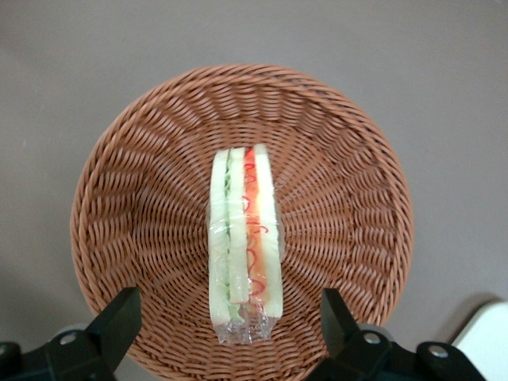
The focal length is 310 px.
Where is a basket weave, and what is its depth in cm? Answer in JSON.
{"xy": [138, 221], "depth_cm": 30.3}
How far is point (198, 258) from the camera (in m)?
0.305
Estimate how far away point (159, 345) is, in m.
0.285
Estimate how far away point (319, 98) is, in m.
0.248
